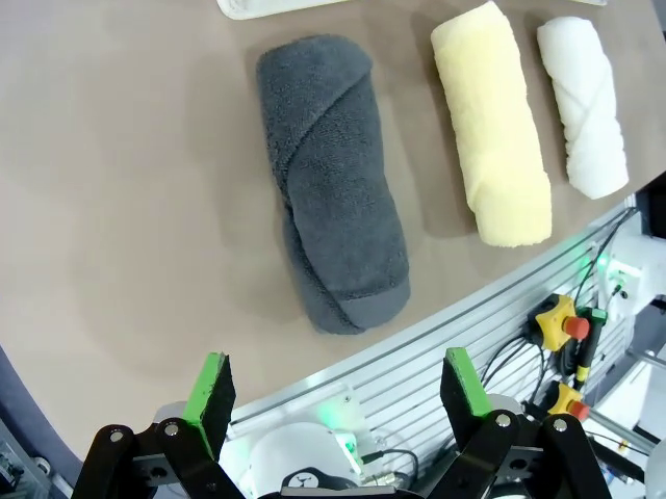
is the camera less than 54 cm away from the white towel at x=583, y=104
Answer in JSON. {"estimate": true}
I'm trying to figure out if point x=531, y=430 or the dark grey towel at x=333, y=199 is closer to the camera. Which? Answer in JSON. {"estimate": "point x=531, y=430"}
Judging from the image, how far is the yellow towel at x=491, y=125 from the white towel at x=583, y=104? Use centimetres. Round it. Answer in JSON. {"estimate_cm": 16}
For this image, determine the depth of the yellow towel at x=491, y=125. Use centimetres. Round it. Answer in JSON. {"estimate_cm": 29}
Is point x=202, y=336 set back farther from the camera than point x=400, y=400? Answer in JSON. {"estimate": false}
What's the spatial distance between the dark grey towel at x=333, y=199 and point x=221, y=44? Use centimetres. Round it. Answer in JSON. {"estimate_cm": 16}
